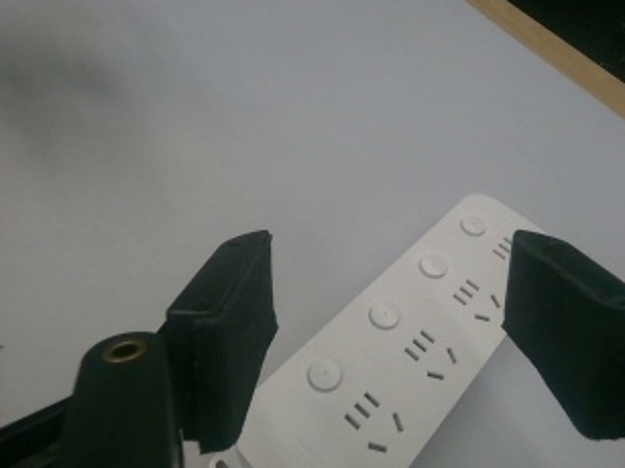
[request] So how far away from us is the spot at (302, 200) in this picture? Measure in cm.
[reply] 30.3 centimeters.
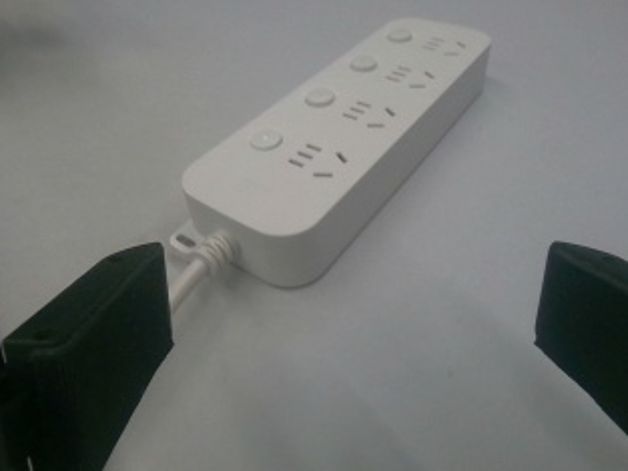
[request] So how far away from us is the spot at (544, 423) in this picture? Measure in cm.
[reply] 13.9 centimeters.
